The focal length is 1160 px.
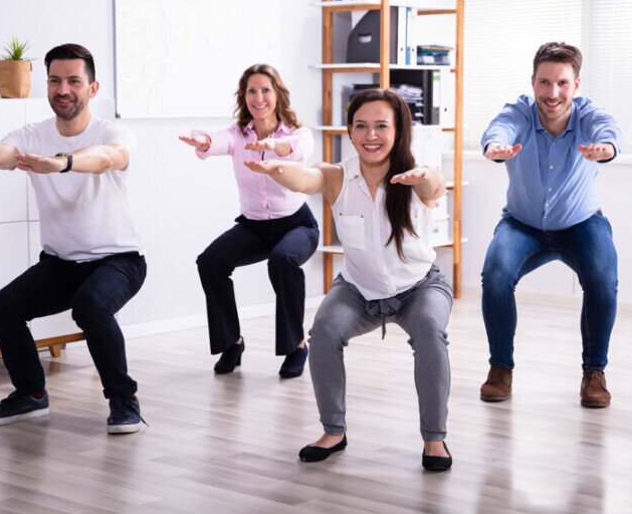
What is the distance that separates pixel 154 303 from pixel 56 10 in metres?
1.44

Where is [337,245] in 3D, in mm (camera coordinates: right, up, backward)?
(117, 64, -6402)

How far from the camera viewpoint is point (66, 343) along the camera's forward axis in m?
5.14

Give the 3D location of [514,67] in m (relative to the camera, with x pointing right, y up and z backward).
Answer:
(1.14, 1.09, -6.65)

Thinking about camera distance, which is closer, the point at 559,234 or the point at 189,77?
the point at 559,234

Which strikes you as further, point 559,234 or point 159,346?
point 159,346

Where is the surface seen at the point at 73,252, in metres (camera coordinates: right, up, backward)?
(-0.81, 0.02, -3.85)

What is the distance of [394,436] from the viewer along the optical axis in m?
3.61

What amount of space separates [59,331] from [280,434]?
149 centimetres

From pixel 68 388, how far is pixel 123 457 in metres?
1.04

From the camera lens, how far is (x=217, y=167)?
575cm

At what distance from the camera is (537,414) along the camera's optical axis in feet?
12.8

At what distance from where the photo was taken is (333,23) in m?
6.29

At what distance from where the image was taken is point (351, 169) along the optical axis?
133 inches

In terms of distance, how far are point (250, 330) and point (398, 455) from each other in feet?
7.36

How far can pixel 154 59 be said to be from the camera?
5.32m

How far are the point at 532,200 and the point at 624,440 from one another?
96cm

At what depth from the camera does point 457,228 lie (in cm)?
658

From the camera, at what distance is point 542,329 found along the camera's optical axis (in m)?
5.57

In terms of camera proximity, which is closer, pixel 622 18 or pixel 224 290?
pixel 224 290

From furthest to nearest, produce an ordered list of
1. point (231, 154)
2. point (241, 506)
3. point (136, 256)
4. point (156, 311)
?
1. point (156, 311)
2. point (231, 154)
3. point (136, 256)
4. point (241, 506)

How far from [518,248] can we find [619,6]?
8.83ft

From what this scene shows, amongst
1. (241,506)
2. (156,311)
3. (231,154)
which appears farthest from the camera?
(156,311)
